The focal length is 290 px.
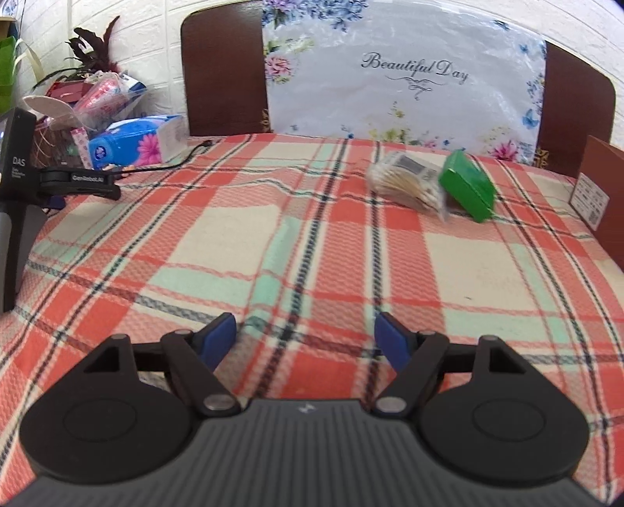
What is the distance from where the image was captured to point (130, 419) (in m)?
0.048

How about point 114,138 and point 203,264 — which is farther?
point 114,138

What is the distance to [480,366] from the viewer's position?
6.7cm

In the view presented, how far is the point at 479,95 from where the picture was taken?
1.160 ft

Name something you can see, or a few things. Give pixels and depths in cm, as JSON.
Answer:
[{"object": "floral plastic sheet", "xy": [390, 78], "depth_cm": 37.8}, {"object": "green box", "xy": [466, 185], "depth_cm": 22.5}, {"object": "blue tissue pack", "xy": [136, 142], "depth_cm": 33.5}]

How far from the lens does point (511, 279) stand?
17.6cm

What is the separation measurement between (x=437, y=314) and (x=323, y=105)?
38.7cm

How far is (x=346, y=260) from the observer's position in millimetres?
204

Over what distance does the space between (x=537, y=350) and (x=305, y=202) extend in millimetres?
224

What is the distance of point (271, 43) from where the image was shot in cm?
37.5

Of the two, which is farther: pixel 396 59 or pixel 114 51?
pixel 114 51

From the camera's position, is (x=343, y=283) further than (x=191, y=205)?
No

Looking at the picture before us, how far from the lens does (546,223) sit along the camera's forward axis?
23.5cm

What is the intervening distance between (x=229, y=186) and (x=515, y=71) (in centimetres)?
47.7

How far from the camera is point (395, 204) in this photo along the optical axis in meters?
0.262

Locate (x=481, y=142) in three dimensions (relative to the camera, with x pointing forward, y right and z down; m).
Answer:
(0.398, 0.298, -0.183)

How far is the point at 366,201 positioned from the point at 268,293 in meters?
0.142

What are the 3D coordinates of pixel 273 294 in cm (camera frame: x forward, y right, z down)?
(17.6, -1.8, 2.6)
